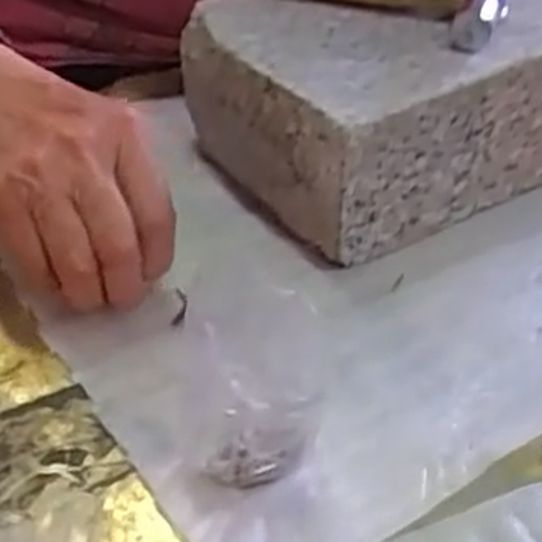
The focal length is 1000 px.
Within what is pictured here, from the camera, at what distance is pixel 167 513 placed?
1.207ft

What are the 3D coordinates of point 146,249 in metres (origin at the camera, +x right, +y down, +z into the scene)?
(-0.053, -0.009, 0.428)

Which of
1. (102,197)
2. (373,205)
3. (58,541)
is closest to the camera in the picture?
(58,541)

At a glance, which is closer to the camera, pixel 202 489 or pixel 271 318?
pixel 202 489

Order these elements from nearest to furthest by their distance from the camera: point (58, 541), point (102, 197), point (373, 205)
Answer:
point (58, 541), point (102, 197), point (373, 205)

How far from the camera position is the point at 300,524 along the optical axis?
13.97 inches

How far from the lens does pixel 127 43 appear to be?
715 millimetres

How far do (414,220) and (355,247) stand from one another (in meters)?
0.035

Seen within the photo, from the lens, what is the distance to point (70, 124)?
41.8 centimetres

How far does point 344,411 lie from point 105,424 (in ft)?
0.319

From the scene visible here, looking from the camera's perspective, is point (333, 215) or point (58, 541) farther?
point (333, 215)

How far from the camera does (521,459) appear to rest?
0.374 meters

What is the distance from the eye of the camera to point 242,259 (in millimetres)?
466

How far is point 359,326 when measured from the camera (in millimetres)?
440

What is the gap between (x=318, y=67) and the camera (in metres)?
0.464

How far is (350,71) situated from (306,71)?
0.065ft

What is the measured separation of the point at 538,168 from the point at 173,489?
26.0cm

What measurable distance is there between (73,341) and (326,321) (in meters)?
0.113

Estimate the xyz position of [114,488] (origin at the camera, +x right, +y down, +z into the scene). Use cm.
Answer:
(-6.0, 8.3, 37.5)

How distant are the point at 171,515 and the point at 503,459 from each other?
126 millimetres

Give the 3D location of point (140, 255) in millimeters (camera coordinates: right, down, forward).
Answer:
(-56, -7, 425)

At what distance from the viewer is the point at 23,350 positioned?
1.438ft

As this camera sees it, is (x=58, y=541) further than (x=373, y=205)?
No
